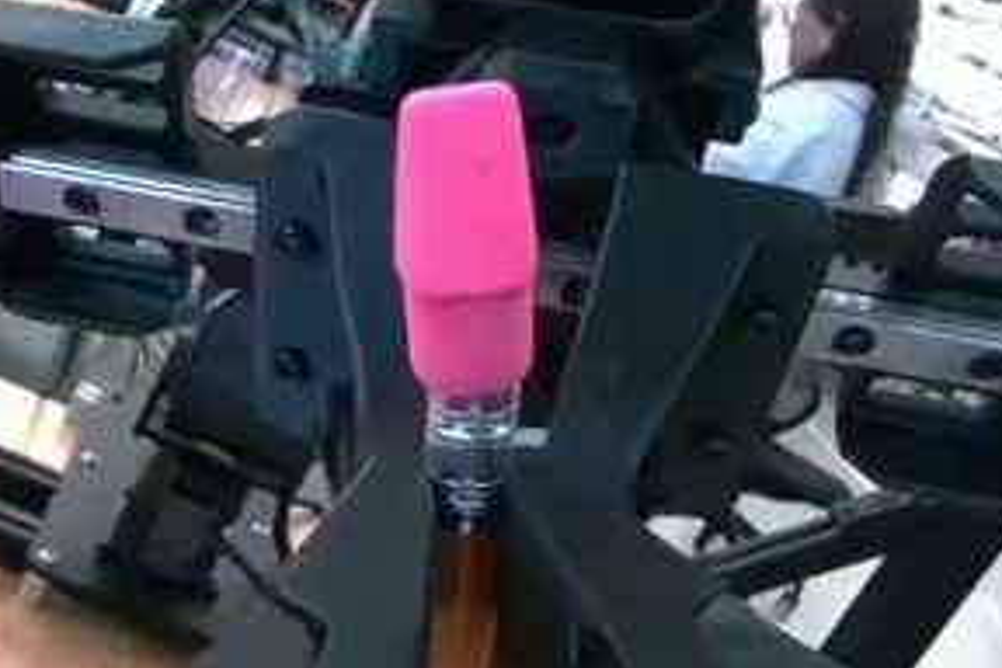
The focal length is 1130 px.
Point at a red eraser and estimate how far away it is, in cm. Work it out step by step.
Position in the image: (464, 147)
Opposite edges: (466, 85), (466, 394)
Size in pixels = 394 - 85 = 309 px
Actual size: about 2.7 cm
Distance = focal length * actual size / size in pixels = 1130 * 2.7 / 309 = 9.9 cm
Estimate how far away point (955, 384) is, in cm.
17.9
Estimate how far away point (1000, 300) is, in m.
0.181
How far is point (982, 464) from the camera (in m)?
0.177
